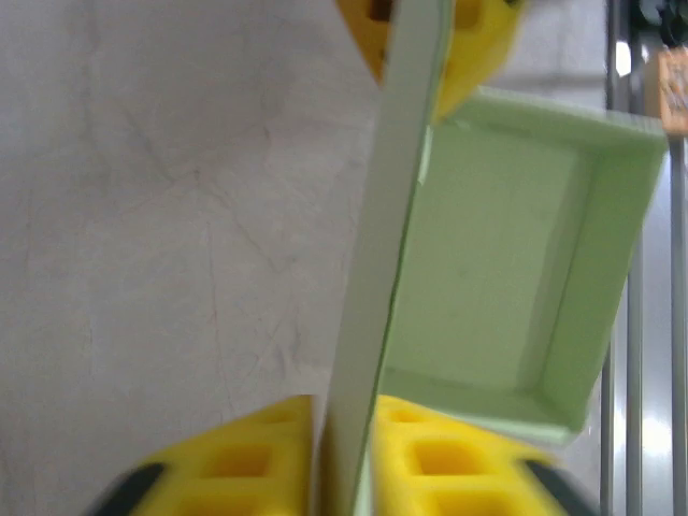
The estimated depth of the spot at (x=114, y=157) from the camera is 28 cm.
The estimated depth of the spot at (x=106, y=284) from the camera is 27 cm.
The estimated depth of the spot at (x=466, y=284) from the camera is 23 cm.
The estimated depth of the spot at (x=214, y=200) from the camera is 28 cm.
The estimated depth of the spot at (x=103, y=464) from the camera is 26 cm.
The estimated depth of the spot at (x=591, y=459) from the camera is 27 cm.
